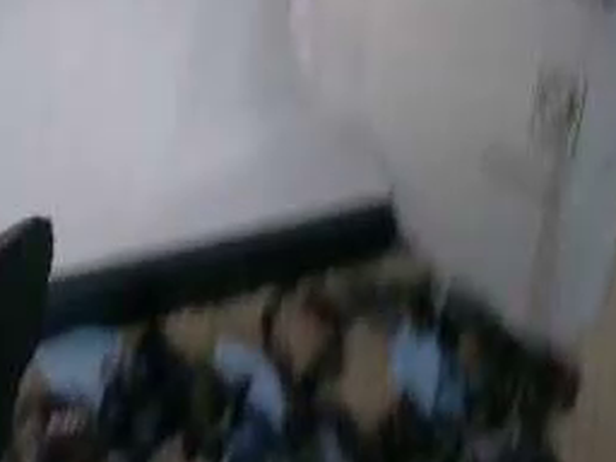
pixel 83,431 ↔ pixel 10,311 distance (mm) = 376
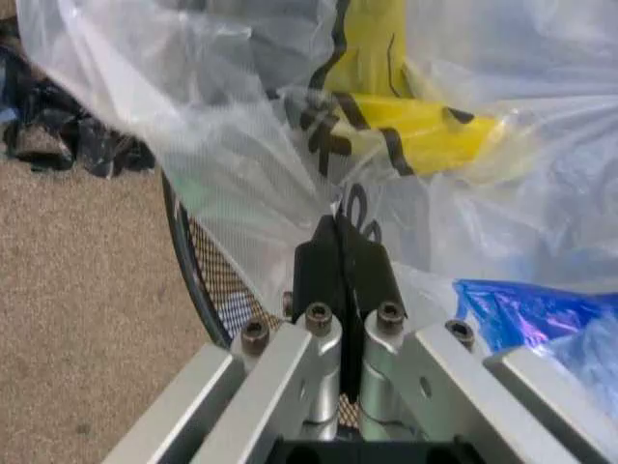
pixel 88,246 ↔ pixel 40,215 distance (mm) = 51
